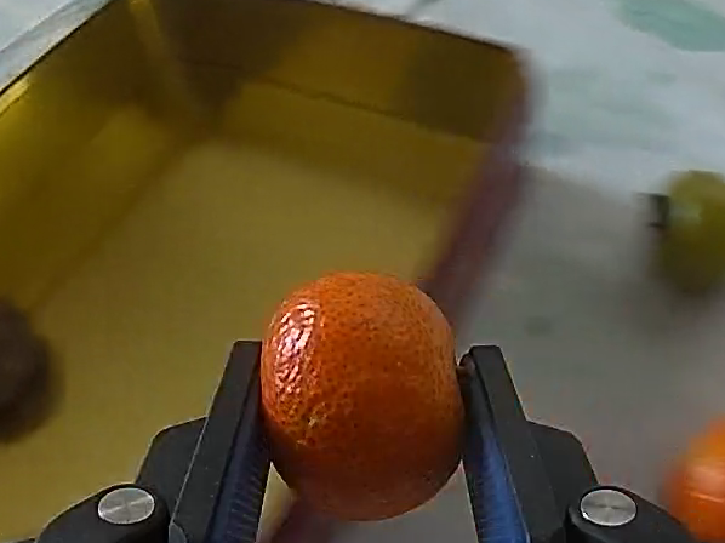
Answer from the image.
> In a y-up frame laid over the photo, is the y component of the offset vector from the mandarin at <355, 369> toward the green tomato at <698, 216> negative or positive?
positive
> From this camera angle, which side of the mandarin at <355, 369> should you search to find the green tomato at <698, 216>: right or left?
right
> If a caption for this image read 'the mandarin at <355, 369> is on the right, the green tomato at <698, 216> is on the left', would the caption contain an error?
yes
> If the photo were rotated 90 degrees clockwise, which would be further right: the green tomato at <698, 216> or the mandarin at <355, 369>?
the green tomato
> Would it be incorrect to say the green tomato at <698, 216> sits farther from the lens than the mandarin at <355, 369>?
no
